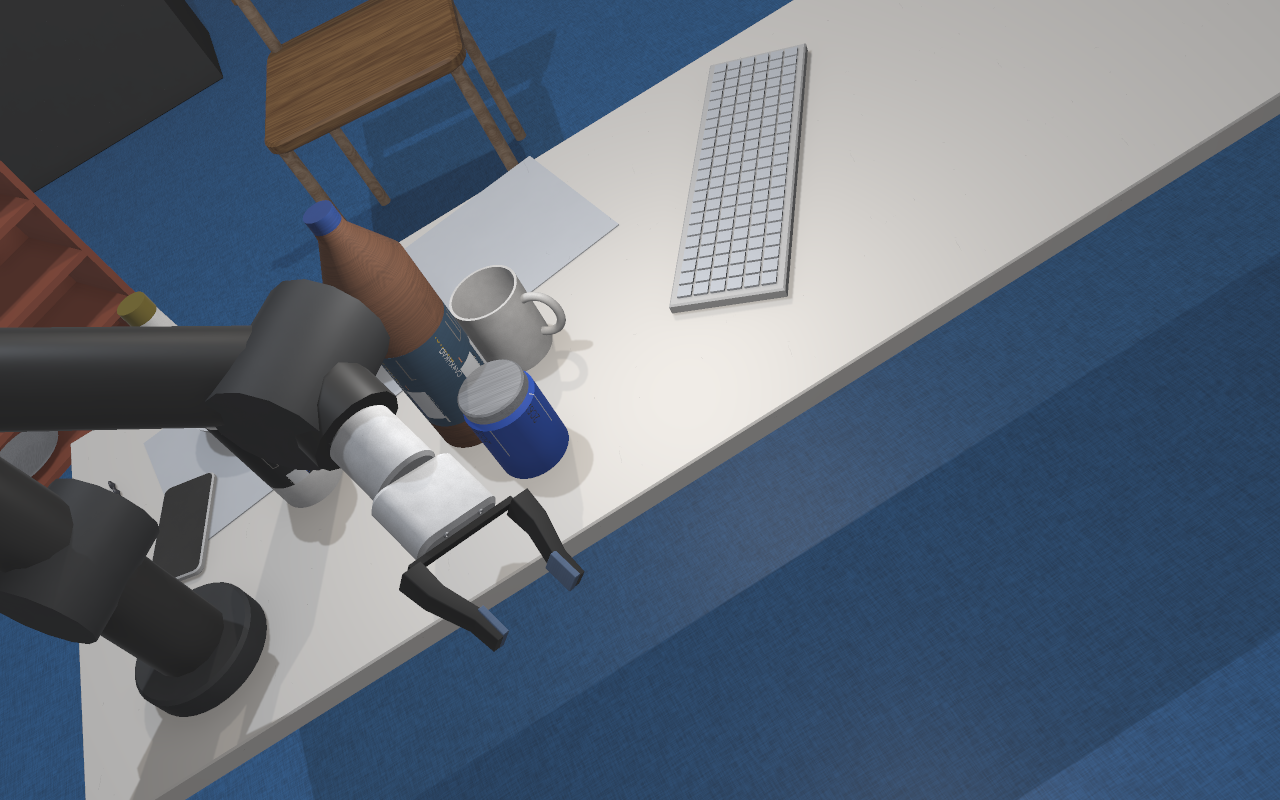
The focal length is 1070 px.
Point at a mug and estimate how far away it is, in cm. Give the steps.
Location: (509, 322)
Endpoints: (458, 286), (548, 350)
Size in the image = √((548 − 458)² + (350 − 286)²) = 110 px
True size ≈ 12.3 cm
Depth = focal length × true size / size in the image = 1070 × 12.3 / 110 = 119.6 cm
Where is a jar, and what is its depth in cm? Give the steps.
Location: (513, 419)
Endpoints: (475, 369), (551, 467)
Size in the image = √((551 − 475)² + (467 − 369)²) = 124 px
True size ≈ 12.5 cm
Depth = focal length × true size / size in the image = 1070 × 12.5 / 124 = 107.9 cm
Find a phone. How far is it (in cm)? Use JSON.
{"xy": [185, 527], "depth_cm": 123.7}
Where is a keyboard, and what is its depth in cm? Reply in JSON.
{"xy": [743, 184], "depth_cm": 124.4}
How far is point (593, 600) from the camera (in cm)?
173.3
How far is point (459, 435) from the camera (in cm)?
114.9
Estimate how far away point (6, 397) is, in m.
0.78
